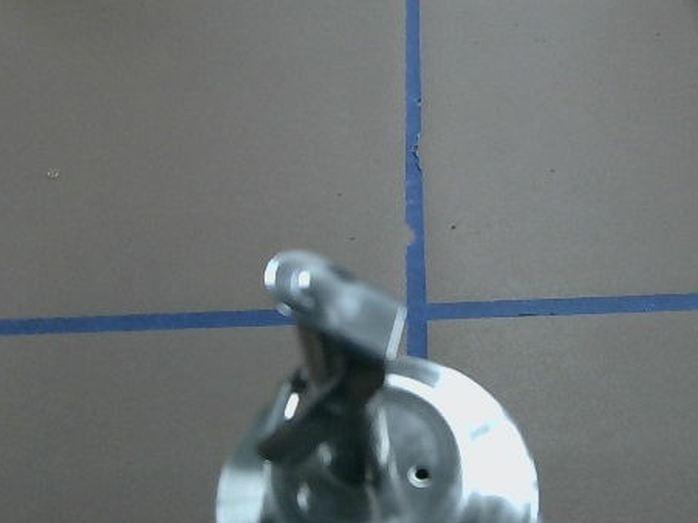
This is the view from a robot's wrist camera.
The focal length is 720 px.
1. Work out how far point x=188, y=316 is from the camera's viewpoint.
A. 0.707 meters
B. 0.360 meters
B. 0.360 meters
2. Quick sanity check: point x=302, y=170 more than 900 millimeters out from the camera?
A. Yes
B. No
B. No
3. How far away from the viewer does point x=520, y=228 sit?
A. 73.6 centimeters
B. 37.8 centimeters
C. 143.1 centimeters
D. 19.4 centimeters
B. 37.8 centimeters
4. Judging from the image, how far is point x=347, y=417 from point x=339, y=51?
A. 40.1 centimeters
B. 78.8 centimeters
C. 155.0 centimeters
A. 40.1 centimeters
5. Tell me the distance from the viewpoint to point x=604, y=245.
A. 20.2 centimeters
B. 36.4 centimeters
B. 36.4 centimeters
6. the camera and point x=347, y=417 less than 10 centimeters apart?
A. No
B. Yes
A. No
